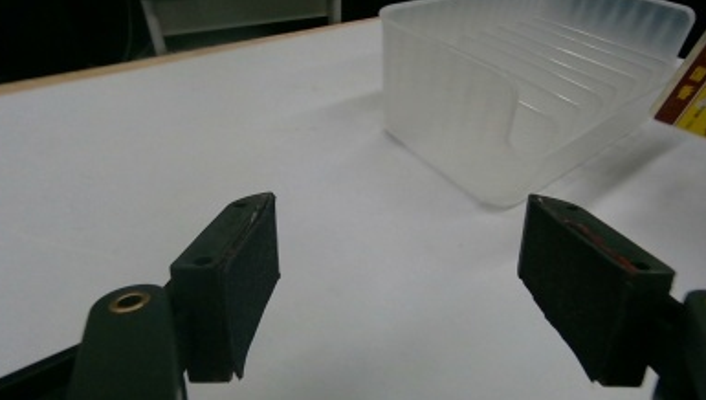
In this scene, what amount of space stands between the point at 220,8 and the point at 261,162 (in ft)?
5.237

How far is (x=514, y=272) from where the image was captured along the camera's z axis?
0.740ft

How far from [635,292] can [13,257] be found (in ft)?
0.916

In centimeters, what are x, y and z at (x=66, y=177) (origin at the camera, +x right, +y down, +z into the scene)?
(-19.3, -1.6, 26.8)

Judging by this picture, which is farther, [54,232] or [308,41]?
[308,41]

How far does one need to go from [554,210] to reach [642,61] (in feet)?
1.109

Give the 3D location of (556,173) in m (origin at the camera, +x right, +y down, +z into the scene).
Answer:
(0.142, -0.019, 0.273)

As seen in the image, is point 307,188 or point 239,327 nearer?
point 239,327

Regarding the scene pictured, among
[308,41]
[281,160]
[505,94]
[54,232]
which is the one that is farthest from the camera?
[308,41]

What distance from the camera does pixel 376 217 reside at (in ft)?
0.829

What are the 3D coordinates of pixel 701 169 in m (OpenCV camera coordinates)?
(0.278, -0.024, 0.309)

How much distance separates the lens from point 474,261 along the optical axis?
0.230 metres

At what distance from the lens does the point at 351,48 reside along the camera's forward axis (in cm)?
44.9

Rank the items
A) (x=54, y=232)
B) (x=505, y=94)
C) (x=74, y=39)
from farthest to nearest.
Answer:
1. (x=74, y=39)
2. (x=54, y=232)
3. (x=505, y=94)

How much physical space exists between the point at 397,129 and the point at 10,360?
255 mm

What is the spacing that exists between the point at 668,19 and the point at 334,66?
0.953 ft

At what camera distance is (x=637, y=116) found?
317 millimetres

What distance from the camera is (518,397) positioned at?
0.175m

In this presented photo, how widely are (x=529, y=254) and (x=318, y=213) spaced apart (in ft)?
0.546

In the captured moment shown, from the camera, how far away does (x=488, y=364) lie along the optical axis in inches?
7.29

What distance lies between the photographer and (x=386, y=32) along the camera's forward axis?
0.261m

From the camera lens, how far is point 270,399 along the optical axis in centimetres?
17.0

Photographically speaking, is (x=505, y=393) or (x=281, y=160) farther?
(x=281, y=160)
